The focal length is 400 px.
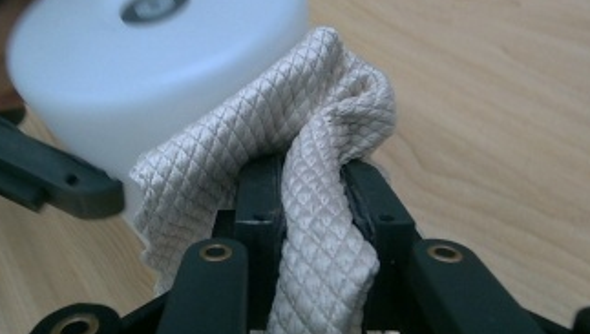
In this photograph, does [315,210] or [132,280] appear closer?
[315,210]

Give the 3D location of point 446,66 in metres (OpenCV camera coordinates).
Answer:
(0.094, -0.063, 0.252)

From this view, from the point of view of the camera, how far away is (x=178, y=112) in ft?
0.284

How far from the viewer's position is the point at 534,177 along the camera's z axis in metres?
0.197

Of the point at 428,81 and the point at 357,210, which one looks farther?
the point at 428,81

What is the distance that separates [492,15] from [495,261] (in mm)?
185

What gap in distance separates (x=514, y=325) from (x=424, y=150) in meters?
0.168

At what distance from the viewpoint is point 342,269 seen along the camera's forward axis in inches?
2.72

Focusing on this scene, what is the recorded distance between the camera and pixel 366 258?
71mm

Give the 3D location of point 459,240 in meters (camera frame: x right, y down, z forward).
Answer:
(0.073, 0.033, 0.182)

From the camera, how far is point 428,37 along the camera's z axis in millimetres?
272

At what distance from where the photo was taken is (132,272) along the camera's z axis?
0.620ft

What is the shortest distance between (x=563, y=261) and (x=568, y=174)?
4.8 cm

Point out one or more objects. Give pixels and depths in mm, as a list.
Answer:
- cloth (315, 183): 84 mm

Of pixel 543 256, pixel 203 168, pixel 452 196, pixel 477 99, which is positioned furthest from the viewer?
pixel 477 99

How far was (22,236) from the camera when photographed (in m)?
0.209

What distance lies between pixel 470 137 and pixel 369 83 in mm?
137

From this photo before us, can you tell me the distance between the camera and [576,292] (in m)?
0.164
